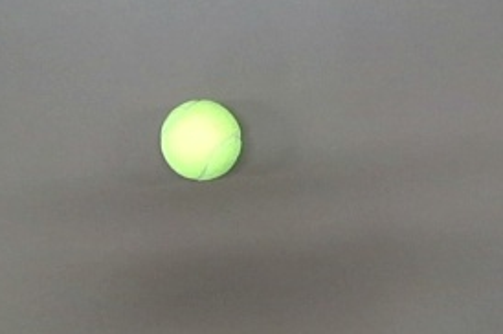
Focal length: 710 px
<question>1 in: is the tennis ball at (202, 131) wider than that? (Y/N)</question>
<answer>Y.</answer>
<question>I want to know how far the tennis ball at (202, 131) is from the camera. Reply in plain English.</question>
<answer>In camera coordinates, the tennis ball at (202, 131) has a depth of 0.568 m.</answer>
